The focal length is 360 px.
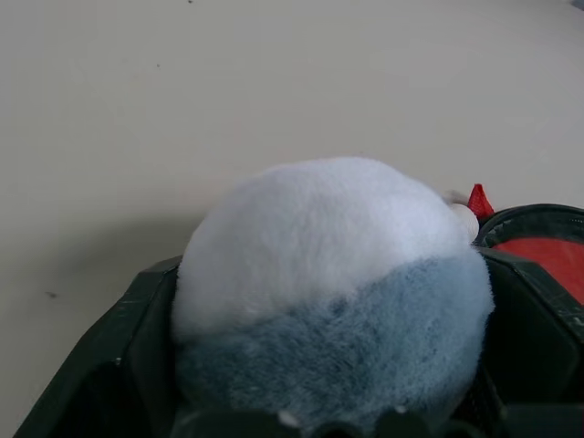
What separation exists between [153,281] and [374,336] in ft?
0.144

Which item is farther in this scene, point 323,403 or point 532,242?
point 532,242

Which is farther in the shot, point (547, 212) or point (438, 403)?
point (547, 212)

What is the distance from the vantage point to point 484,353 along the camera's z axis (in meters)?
0.079

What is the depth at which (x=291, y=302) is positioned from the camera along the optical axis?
0.062 m

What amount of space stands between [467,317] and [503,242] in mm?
74

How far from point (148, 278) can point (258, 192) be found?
0.093 feet

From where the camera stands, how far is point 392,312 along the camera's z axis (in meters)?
0.063

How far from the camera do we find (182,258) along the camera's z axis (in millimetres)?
84

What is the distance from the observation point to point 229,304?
65mm

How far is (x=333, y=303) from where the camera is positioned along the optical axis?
0.062 m

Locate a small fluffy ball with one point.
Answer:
[328, 293]

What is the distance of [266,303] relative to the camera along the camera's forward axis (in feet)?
0.206

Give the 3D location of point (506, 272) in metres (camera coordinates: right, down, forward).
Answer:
(0.044, 0.010, 0.074)

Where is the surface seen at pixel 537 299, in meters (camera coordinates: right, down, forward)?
(0.045, 0.014, 0.066)

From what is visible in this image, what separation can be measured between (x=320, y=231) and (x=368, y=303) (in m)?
0.015

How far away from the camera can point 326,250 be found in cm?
6.4
